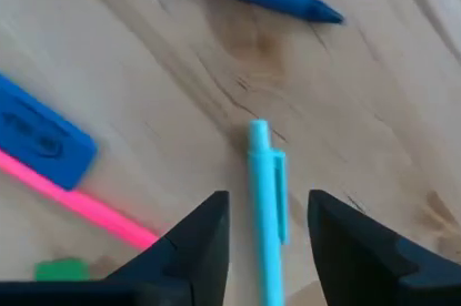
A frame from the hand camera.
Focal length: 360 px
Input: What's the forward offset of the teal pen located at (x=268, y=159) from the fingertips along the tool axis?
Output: 2.6 centimeters
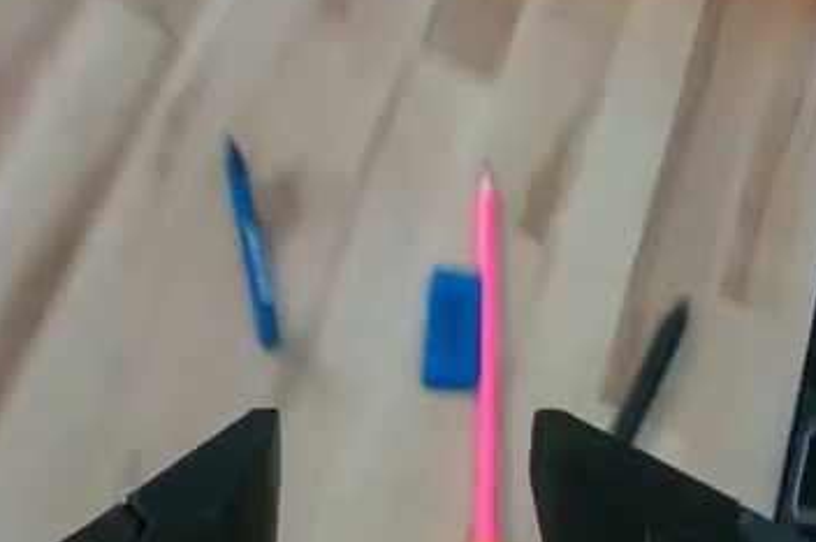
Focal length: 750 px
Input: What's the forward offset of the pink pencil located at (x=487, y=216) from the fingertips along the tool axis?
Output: 23.0 centimeters
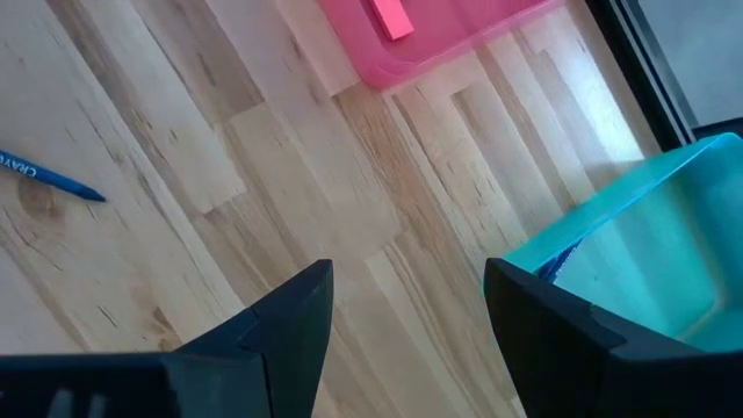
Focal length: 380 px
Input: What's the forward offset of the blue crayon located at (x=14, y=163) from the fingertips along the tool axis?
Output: 12.4 centimeters
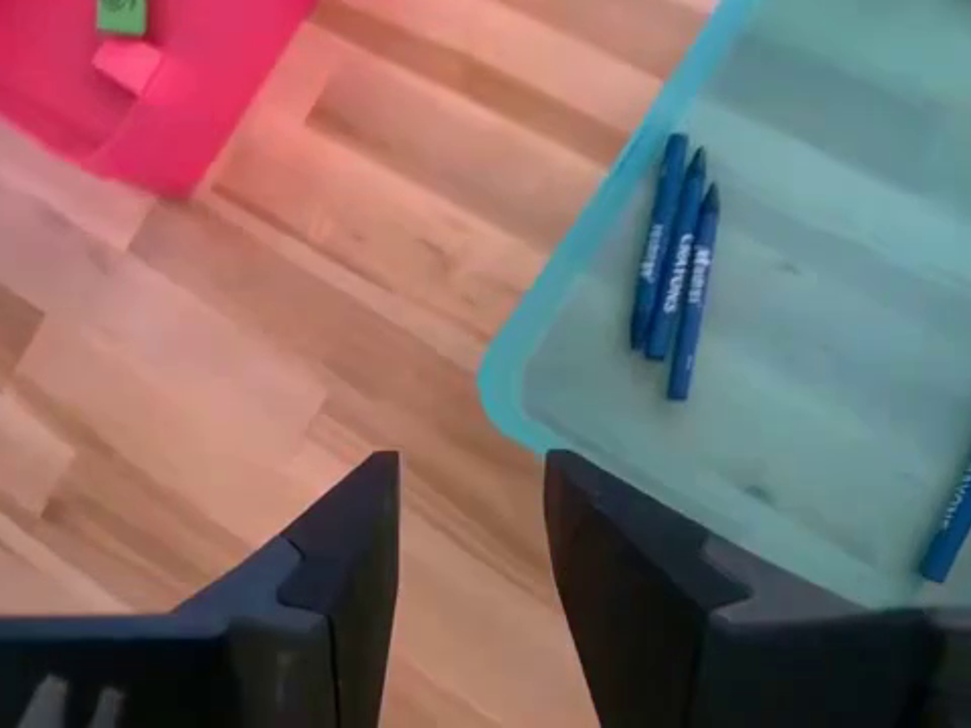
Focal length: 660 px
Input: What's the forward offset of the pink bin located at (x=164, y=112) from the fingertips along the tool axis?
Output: 17.3 centimeters
